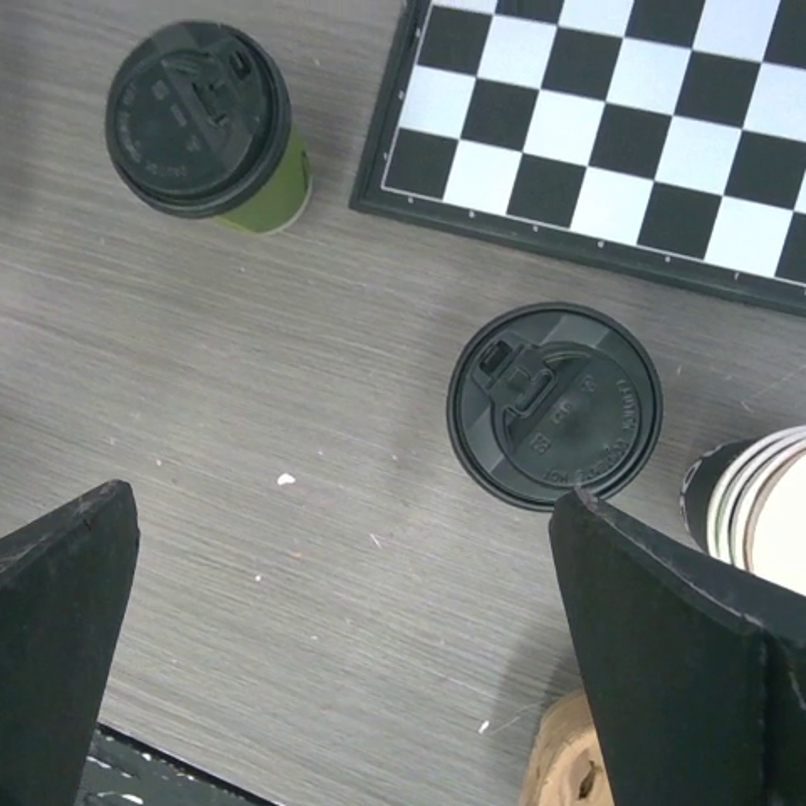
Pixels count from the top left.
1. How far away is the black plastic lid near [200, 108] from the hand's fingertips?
About 0.246 m from the black plastic lid near [200, 108].
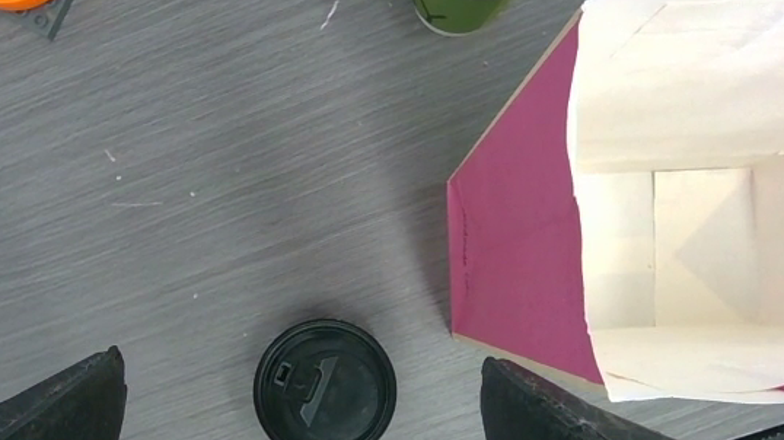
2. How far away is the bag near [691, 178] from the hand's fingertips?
About 0.397 m from the bag.
